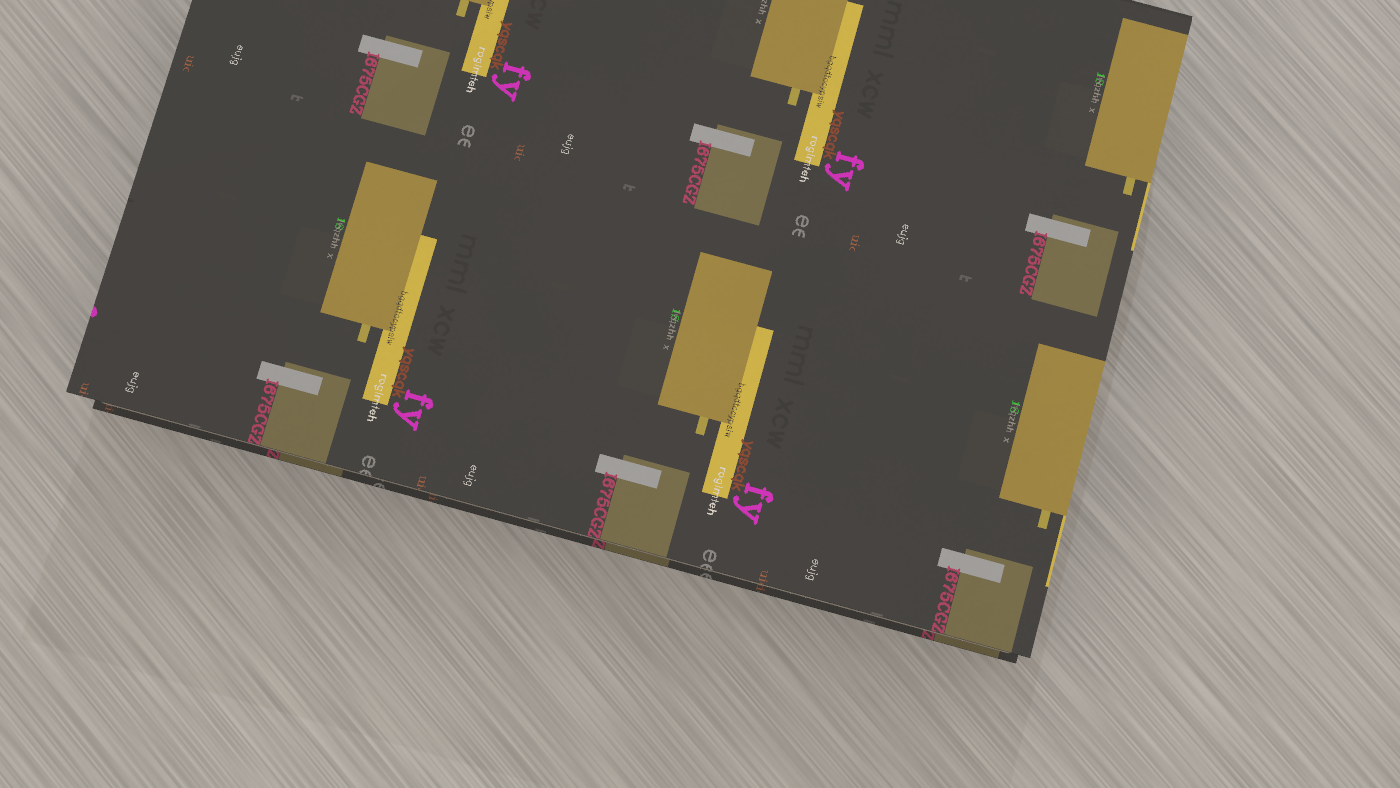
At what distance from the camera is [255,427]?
473mm

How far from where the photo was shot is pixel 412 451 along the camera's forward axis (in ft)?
1.550

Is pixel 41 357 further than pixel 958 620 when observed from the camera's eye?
Yes

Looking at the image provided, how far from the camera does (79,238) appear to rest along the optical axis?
1.646 ft

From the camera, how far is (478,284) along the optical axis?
0.478m

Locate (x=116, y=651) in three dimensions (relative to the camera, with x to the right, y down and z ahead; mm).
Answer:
(-117, 52, 488)

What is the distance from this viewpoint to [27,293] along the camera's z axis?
500 mm

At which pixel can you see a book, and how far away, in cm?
(659, 273), 47.8 cm

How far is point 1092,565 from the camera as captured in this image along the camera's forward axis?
19.34 inches

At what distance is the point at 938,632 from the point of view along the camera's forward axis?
467 millimetres

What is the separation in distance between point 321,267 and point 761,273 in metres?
0.086

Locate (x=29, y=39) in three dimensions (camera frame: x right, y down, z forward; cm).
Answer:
(-14.0, -7.4, 50.9)

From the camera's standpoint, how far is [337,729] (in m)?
0.486

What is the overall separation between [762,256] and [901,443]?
1.80 inches

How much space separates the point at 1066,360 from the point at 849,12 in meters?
0.082

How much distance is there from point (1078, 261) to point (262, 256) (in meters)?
0.160
